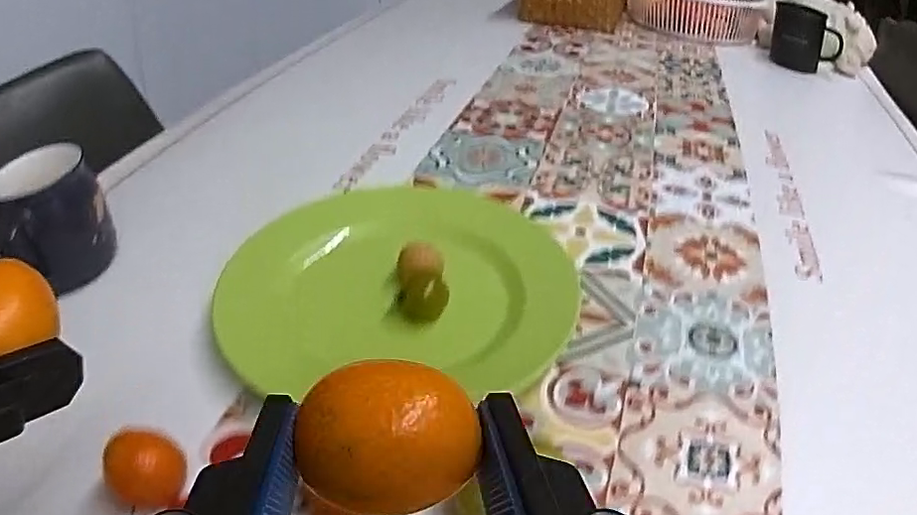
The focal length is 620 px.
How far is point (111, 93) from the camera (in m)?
0.632
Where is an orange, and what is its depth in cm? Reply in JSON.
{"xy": [386, 434], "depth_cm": 10.1}
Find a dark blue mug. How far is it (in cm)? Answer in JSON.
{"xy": [50, 201], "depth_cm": 37.0}
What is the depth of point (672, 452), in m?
0.272
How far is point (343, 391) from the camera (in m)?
0.107
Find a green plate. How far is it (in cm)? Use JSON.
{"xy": [304, 300], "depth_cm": 38.2}
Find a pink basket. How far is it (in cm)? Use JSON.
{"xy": [717, 9], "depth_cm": 79.7}
